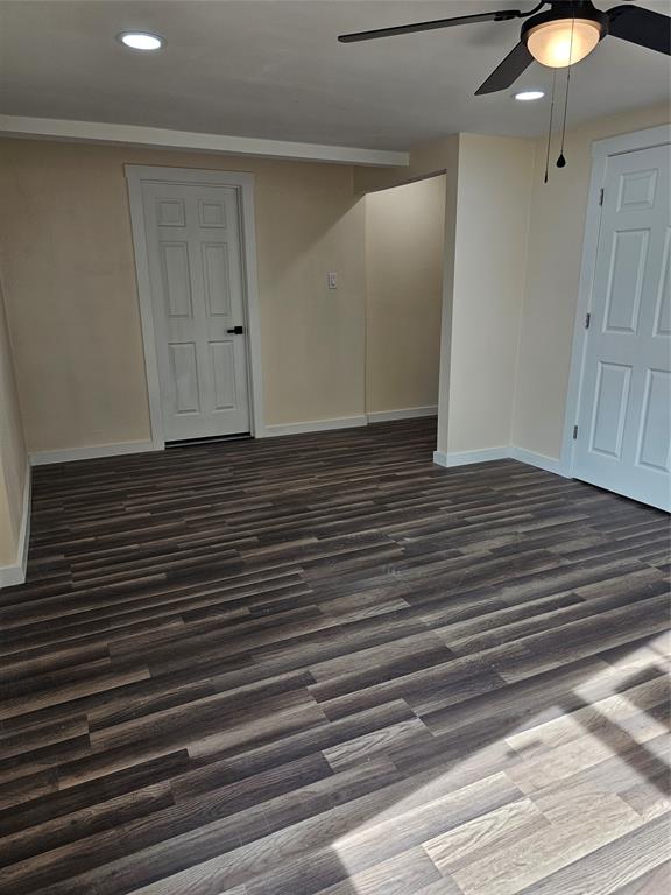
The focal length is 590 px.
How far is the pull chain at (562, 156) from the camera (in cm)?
153.5
